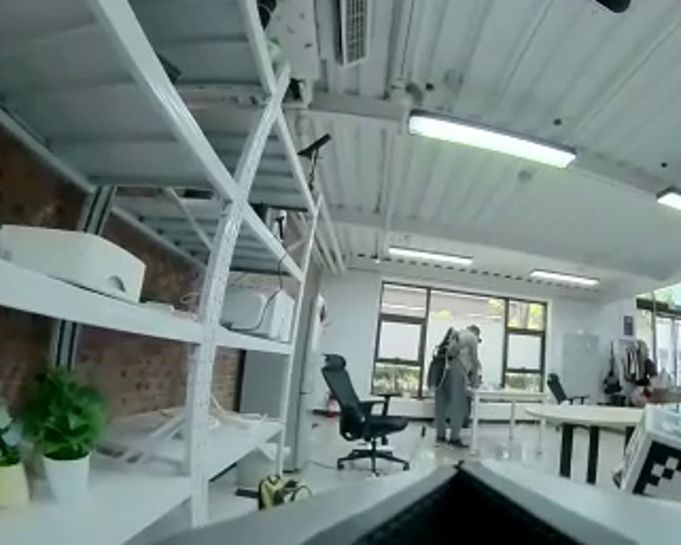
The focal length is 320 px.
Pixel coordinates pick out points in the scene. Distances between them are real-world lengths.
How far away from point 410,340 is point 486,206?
8.470 ft

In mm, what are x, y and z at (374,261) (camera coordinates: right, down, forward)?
(560, -184, 5490)

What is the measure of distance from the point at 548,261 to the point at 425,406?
10.145 feet

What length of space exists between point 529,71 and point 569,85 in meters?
0.307

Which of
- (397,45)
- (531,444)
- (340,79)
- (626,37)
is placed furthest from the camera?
(531,444)

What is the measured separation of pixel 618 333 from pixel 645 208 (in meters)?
2.724

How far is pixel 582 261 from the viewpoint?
11.994ft

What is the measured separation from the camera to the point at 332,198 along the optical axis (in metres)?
4.016

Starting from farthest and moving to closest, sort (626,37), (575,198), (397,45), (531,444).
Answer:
1. (531,444)
2. (575,198)
3. (397,45)
4. (626,37)

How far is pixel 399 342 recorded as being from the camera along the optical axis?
16.672 ft

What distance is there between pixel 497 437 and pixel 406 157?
380.7 centimetres

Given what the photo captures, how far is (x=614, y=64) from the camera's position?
133.1 centimetres

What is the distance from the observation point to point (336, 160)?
3.227 meters

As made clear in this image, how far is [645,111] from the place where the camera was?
4.858 ft

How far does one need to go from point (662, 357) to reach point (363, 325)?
16.797 ft

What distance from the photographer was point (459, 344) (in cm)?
351.4

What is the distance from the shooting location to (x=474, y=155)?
8.662 ft

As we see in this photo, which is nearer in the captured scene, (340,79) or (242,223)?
(242,223)

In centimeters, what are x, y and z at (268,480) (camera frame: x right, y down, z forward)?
(-40.6, 97.4, 142.9)

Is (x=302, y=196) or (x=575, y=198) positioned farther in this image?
(x=575, y=198)

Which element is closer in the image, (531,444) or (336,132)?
(336,132)

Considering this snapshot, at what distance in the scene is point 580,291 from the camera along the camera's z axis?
13.739 ft

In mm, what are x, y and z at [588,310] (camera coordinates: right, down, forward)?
(4027, 581, 4166)
